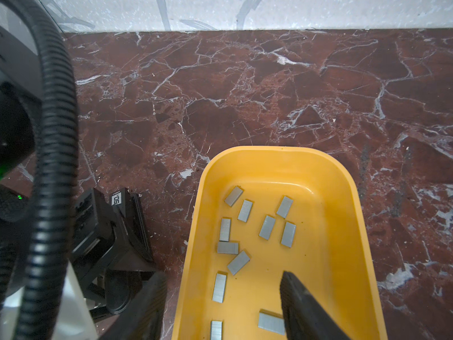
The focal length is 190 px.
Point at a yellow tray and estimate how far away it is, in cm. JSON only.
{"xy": [329, 257], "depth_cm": 21.9}
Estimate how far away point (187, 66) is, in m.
0.425
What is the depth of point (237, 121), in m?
0.338
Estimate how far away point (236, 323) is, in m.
0.207
